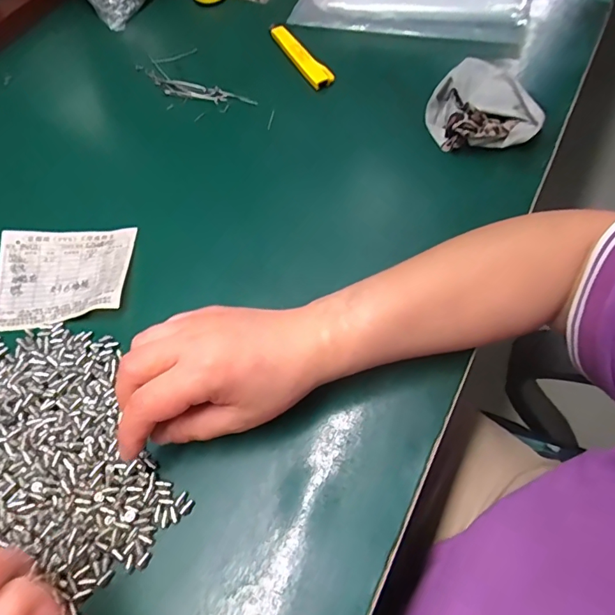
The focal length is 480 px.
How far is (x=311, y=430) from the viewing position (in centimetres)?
31.6

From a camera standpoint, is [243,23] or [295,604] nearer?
[295,604]

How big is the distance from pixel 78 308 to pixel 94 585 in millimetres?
194

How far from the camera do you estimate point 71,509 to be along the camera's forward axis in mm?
290

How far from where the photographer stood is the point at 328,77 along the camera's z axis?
1.616ft

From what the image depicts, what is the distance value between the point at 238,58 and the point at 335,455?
548 millimetres

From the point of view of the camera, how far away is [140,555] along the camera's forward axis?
282 millimetres

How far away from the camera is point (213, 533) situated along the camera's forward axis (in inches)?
11.36

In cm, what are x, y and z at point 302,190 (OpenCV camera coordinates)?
(-0.8, -18.5, 75.5)

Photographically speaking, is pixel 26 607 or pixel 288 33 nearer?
pixel 26 607

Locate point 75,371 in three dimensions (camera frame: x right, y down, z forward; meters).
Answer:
(-0.166, 0.046, 0.341)

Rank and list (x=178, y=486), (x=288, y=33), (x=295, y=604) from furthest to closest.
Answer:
(x=288, y=33), (x=178, y=486), (x=295, y=604)

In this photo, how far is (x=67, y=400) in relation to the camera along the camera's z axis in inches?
12.88

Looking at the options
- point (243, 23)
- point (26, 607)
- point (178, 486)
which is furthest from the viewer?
point (243, 23)

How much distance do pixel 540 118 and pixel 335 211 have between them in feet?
1.206

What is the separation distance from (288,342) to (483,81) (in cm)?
35.4

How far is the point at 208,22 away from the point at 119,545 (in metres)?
0.618

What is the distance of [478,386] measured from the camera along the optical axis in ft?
2.019

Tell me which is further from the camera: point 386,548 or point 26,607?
point 386,548

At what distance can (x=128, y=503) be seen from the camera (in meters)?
0.294

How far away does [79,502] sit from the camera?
293mm

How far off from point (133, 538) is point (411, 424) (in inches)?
7.30

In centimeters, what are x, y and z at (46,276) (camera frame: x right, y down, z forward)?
(-21.6, -2.6, 39.5)
